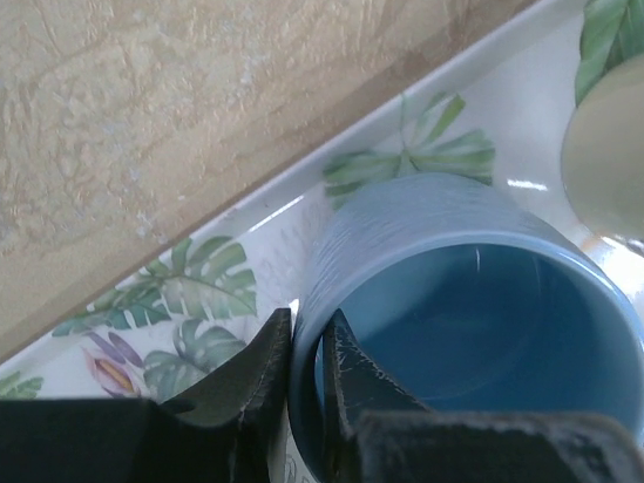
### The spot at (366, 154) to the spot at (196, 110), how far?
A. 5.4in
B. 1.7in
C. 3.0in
C

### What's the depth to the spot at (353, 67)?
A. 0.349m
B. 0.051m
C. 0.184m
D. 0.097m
C

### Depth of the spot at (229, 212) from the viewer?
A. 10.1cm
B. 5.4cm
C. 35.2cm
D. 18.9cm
D

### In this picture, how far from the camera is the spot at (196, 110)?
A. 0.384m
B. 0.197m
B

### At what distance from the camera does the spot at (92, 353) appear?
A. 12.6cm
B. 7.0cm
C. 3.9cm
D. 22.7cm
D

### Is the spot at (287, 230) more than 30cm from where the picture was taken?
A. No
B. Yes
A

